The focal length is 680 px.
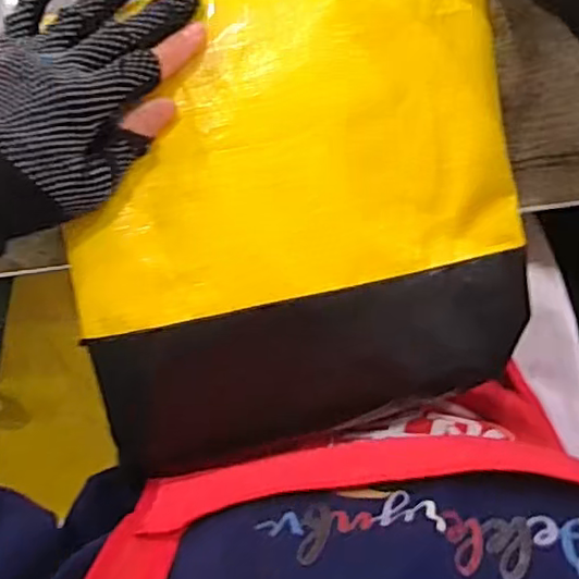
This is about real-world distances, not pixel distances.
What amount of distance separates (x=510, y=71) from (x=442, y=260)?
0.477ft

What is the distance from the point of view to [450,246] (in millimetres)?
371

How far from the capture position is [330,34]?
0.359 metres

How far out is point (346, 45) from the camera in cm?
35.9

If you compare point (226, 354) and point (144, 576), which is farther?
point (226, 354)

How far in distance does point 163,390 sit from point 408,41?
22.5 cm

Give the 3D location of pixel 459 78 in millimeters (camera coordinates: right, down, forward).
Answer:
(89, -112, 368)

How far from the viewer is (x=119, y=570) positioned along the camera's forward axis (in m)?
0.271

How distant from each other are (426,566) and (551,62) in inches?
12.38

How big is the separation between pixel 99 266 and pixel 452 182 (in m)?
0.193

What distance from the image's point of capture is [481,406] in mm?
455

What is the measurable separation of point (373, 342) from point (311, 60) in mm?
151

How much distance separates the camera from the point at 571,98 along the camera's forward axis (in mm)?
432

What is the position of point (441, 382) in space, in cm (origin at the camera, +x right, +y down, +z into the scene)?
(7.9, 4.9, 37.0)

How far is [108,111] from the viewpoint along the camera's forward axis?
323 millimetres

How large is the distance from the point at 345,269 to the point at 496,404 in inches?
6.63

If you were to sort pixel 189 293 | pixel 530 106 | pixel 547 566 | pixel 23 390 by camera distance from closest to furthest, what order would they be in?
1. pixel 547 566
2. pixel 189 293
3. pixel 530 106
4. pixel 23 390

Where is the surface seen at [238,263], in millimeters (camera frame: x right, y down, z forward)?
(-27, -14, 355)

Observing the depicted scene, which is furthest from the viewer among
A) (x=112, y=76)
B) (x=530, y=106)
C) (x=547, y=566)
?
(x=530, y=106)

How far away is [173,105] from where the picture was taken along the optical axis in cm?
34.4

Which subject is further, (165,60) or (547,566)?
(165,60)

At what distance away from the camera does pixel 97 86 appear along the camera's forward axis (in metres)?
0.318

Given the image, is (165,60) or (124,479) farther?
(124,479)
